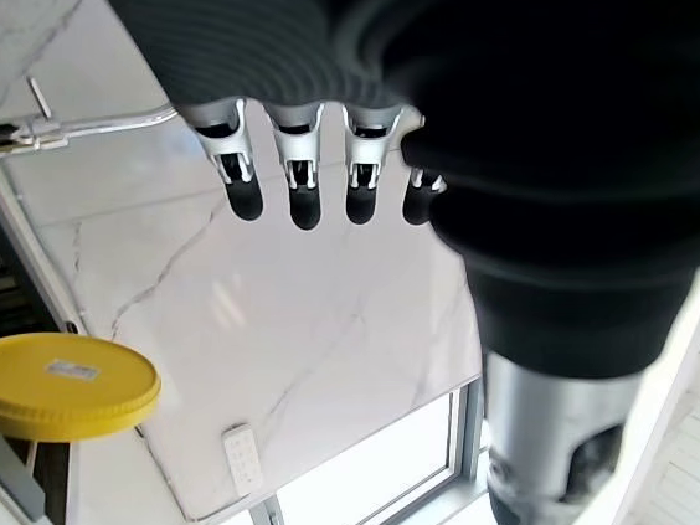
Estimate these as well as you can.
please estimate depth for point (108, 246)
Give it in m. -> About 0.658 metres.
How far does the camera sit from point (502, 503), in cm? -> About 8.5 centimetres.
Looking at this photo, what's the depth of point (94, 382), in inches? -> About 15.3 inches.
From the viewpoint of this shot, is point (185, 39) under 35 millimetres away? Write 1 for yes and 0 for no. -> 0
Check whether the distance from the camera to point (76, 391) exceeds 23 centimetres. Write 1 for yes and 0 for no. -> 1
